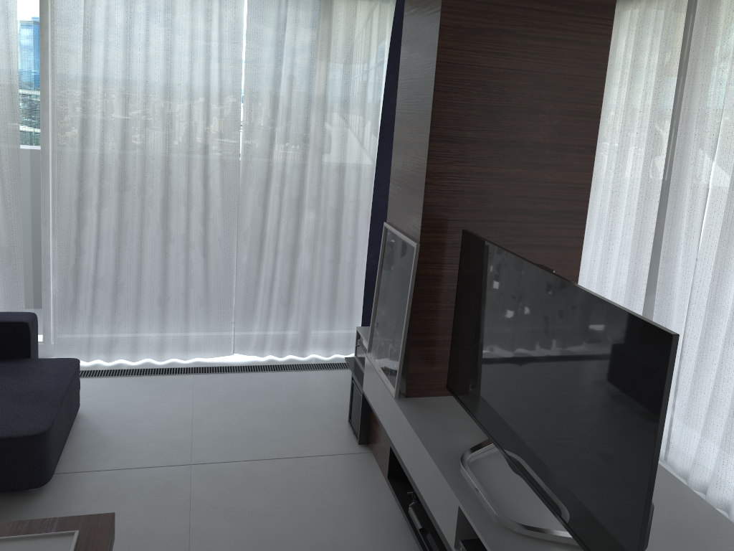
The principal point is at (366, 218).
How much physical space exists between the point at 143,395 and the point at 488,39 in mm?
2769

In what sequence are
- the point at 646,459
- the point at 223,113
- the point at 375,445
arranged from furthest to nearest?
the point at 223,113 > the point at 375,445 > the point at 646,459

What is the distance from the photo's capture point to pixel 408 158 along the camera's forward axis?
113 inches

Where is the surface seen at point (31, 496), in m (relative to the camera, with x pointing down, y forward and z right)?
(1.20, 2.73, -1.45)

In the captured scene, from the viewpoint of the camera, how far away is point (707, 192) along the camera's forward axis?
10.2 ft

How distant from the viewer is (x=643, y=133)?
3590 millimetres

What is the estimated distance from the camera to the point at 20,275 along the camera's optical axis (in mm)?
3935

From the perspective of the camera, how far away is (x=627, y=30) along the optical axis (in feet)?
12.2

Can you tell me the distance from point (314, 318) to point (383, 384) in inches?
61.3

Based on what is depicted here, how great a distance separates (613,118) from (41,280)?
373cm

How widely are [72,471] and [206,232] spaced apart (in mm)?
1615

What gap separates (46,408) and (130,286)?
4.14 ft

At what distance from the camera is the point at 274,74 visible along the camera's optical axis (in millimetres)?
4001

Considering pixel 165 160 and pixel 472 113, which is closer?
pixel 472 113

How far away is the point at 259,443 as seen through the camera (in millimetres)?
3292

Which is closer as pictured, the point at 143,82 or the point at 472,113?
the point at 472,113

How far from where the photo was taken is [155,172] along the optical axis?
13.2ft

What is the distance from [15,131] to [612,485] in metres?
3.67

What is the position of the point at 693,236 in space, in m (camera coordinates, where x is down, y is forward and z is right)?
(0.09, 3.20, 1.65)

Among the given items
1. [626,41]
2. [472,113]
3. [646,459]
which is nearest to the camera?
[646,459]

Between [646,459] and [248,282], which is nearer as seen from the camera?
[646,459]

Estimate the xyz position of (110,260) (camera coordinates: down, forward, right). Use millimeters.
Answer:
(266, 4031, -1636)

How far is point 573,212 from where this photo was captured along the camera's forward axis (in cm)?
285
